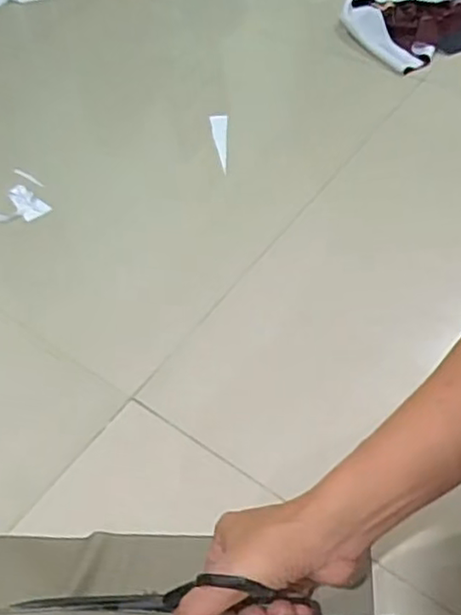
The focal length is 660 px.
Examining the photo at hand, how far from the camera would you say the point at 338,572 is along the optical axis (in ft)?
1.50

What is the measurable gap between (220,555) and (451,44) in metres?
0.79

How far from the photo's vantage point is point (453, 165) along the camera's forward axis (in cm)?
78.7

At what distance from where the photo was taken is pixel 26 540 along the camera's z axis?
0.57 metres

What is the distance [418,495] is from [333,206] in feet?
1.33

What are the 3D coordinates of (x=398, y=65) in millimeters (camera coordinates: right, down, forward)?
(239, -345, 929)

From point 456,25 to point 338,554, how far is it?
2.687ft

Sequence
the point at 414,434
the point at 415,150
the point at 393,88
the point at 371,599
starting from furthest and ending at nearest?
1. the point at 393,88
2. the point at 415,150
3. the point at 371,599
4. the point at 414,434

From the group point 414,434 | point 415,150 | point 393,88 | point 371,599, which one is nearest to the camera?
point 414,434

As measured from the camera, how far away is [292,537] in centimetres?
44.1

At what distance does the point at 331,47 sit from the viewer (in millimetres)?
940

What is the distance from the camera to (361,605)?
512 mm

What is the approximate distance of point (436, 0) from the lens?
3.229 ft

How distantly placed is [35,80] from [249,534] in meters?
1.20

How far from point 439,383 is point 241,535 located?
0.17 m

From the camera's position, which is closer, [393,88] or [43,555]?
[43,555]

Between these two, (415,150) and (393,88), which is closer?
(415,150)

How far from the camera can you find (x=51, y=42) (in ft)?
4.43

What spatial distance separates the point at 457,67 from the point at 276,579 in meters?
0.75

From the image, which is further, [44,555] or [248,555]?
[44,555]

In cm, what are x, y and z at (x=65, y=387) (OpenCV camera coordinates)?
(-16.5, 7.9, 66.7)

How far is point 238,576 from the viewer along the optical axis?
1.448 feet

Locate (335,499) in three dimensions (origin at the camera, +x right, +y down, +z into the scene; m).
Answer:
(0.070, 0.128, 0.444)
